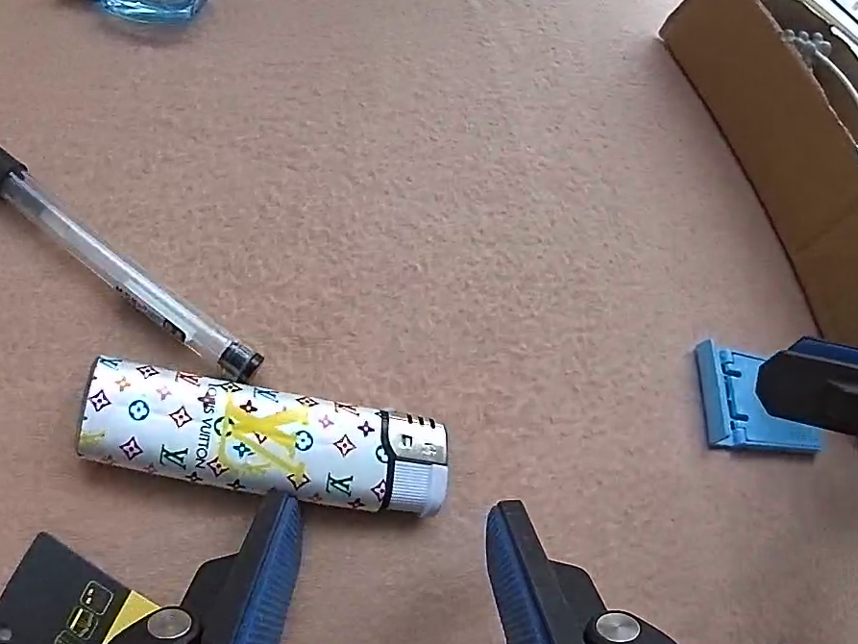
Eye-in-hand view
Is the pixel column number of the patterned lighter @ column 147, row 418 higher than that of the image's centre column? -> no
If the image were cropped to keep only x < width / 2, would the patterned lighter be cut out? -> no
